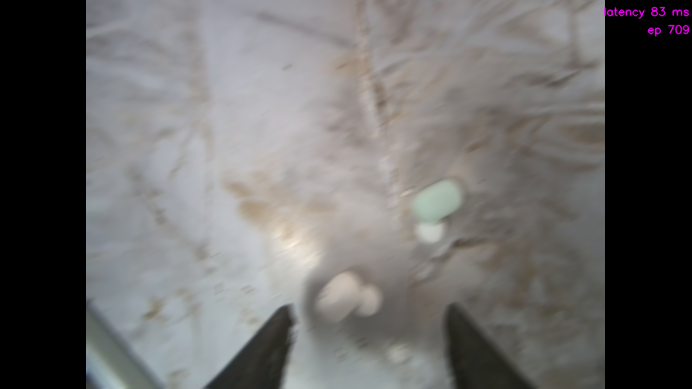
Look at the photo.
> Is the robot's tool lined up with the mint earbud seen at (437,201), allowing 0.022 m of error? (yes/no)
no
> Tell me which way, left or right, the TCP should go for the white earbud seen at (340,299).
In the photo, the white earbud seen at (340,299) is found to the left of the gripper.
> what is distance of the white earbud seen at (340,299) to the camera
The z-distance from the camera to the white earbud seen at (340,299) is 0.099 m.
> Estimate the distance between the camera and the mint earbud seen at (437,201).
Measured from the camera, the mint earbud seen at (437,201) is 0.091 m away.
